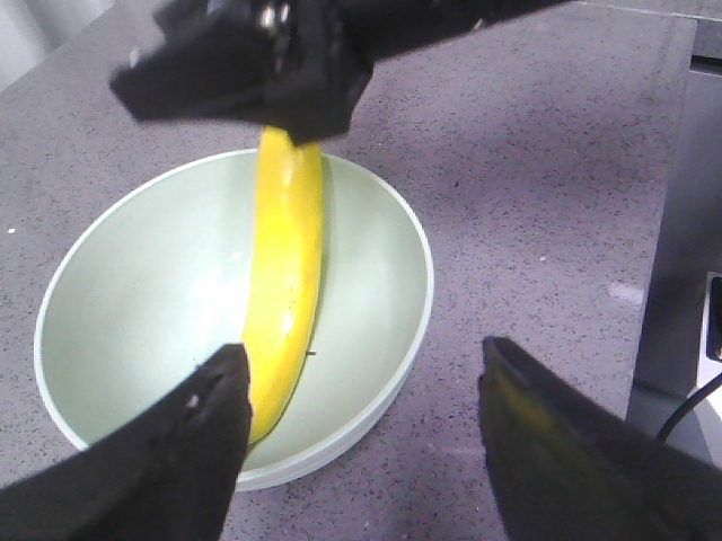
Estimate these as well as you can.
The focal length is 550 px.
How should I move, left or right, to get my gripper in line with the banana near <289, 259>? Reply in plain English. To grasp the banana near <289, 259>, the jaws have to slide left.
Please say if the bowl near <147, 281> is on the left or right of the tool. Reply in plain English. The bowl near <147, 281> lies to the gripper's left.
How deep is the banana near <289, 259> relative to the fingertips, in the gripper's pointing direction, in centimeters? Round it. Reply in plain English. The banana near <289, 259> lies ahead of the gripper tips, along the gripper axis, by 20 cm.
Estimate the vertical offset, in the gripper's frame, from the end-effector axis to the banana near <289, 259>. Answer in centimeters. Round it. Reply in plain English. In the gripper's frame, the vertical correction needed to align with the banana near <289, 259> is 4 cm down.
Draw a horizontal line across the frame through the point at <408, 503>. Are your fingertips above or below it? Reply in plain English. In the frame, the fingertips are above the point at <408, 503>.
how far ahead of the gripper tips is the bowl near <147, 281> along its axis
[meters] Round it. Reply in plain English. The forward offset of the bowl near <147, 281> from the gripper's fingertips along the approach axis is 0.21 m.
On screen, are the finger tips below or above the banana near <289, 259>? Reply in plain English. In the camera image, the finger tips are below the banana near <289, 259>.
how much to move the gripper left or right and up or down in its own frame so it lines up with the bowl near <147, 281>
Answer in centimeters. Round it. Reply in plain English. To center the bowl near <147, 281> on the tool axis, the gripper moves 13 cm left and 7 cm down.
